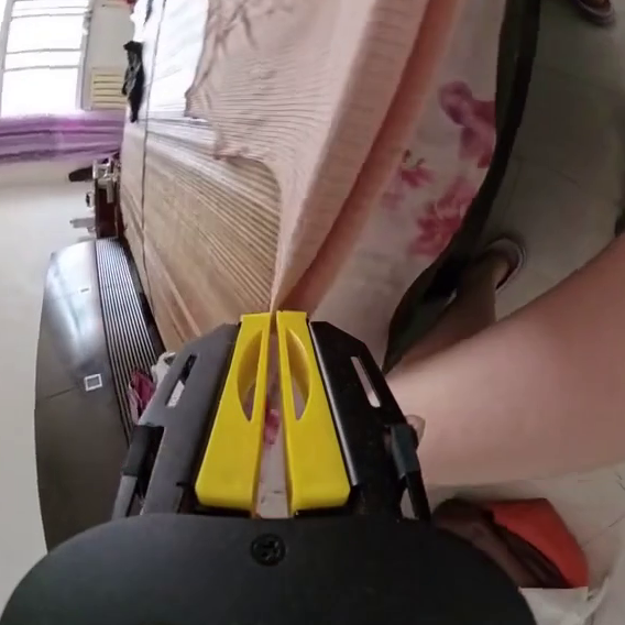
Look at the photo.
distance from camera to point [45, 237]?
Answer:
About 240.4 centimeters
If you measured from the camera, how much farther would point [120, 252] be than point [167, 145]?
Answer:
About 140.4 centimeters
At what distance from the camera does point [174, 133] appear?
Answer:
About 89.0 centimeters
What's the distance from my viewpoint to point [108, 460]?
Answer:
About 105.5 centimeters
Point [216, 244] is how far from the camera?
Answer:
About 73.0 centimeters
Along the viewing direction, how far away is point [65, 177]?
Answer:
About 366.6 centimeters
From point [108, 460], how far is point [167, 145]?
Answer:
About 130.8 centimeters
